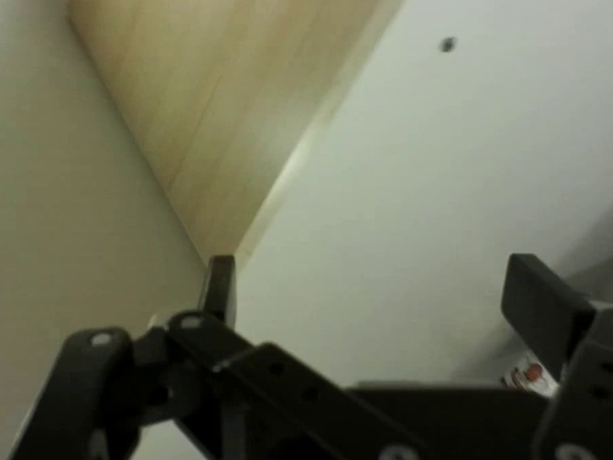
| the point at <115, 72> z distance from camera | 59.0 inches |
| the point at <140, 200> distance to camera | 45.6 inches |
| the point at <68, 348> depth (from camera) | 4.0 inches |
| farther one between the point at <68, 166> and the point at <71, 53> | The point at <71, 53> |
| the point at <258, 203> depth (from camera) | 36.3 inches |
| depth to the point at <12, 160> | 40.2 inches |
